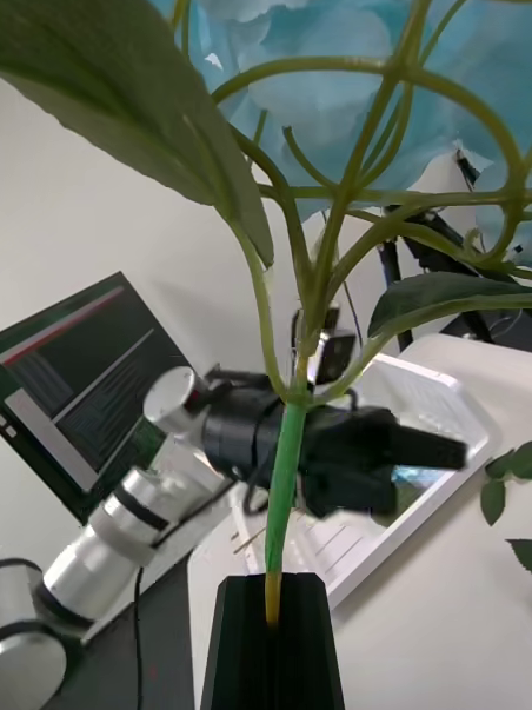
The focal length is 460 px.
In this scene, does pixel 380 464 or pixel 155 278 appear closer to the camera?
pixel 380 464

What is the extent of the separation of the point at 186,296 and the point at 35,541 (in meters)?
1.409

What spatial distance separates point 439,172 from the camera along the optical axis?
7.661 ft

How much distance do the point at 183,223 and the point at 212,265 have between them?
218 mm

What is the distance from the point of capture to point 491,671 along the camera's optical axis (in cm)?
42.7

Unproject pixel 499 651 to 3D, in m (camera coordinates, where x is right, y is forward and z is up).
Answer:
(0.222, 0.435, -0.283)

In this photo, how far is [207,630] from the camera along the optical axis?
2.492 feet

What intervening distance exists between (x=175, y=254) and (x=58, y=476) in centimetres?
131.7

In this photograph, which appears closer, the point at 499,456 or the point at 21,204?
the point at 499,456

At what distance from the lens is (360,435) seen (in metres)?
0.326

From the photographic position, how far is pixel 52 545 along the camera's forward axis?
2242mm

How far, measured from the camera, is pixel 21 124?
1.810 meters

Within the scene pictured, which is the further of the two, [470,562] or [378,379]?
[378,379]

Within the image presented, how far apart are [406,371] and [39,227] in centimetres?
172.7

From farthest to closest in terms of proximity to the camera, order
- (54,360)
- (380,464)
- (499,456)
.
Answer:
1. (54,360)
2. (499,456)
3. (380,464)

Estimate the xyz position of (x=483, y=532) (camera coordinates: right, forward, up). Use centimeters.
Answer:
(25.8, 54.7, -21.2)

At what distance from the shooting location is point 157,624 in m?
2.311

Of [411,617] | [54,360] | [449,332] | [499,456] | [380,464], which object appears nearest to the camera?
[380,464]

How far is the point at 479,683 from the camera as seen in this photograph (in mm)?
427

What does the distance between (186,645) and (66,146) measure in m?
2.193

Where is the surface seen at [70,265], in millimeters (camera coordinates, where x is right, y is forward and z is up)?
(-824, 1934, 376)

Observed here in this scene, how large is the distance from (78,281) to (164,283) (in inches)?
14.10

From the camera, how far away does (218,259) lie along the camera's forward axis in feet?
6.706
